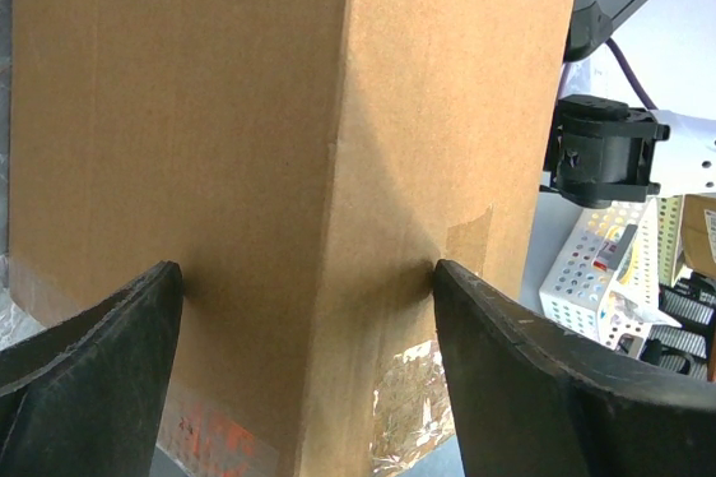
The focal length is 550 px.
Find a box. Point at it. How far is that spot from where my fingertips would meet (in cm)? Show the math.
Where the fingertips would meet: at (304, 268), depth ≈ 14.9 cm
Box: at (289, 47), depth ≈ 11.6 cm
Forward = object depth − fingertip depth = 11.6 − 14.9 = -3.3 cm
Right of the fingertips ≈ -0.3 cm
Down from the fingertips ≈ -5.0 cm
Straight-line distance = √(forward² + right² + down²) = √((-3.3)² + (-0.3)² + (-5.0)²) = 6.0 cm
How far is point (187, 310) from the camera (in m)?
0.15
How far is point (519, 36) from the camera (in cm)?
15.9
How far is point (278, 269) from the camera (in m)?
0.12
